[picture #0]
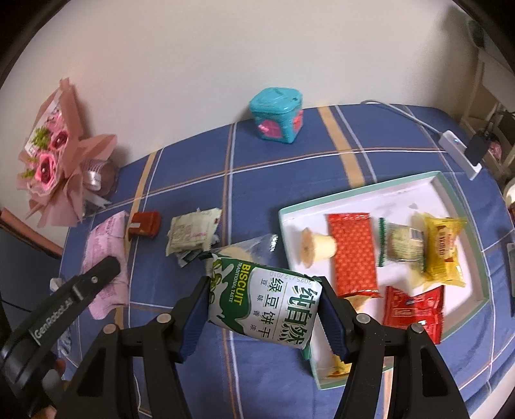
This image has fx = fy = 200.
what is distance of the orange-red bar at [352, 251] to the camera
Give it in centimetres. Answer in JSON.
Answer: {"value_cm": 23.0}
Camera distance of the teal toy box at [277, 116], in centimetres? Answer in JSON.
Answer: {"value_cm": 28.9}
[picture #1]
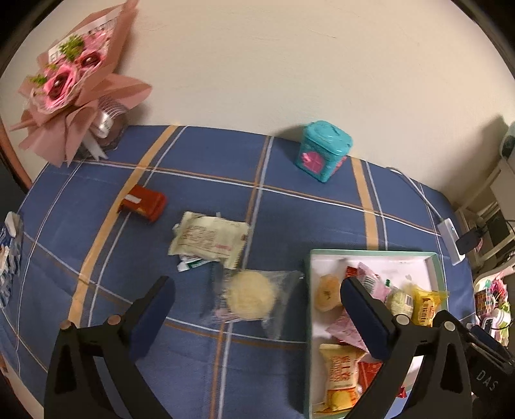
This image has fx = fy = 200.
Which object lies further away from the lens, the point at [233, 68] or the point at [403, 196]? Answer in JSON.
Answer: {"value": "point at [403, 196]"}
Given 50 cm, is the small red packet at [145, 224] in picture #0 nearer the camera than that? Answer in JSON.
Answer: {"value": true}
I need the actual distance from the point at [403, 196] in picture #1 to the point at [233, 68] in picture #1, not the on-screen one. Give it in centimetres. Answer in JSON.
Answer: {"value_cm": 46.4}
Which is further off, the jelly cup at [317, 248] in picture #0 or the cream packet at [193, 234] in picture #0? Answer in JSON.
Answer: {"value": "cream packet"}
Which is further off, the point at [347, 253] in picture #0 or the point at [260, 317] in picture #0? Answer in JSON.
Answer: {"value": "point at [347, 253] in picture #0"}
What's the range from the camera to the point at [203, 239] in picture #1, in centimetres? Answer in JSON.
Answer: {"value_cm": 22.2}
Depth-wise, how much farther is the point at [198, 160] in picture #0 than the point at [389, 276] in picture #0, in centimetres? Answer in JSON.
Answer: {"value_cm": 16.9}
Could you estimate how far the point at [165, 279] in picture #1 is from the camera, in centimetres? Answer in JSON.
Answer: {"value_cm": 9.7}
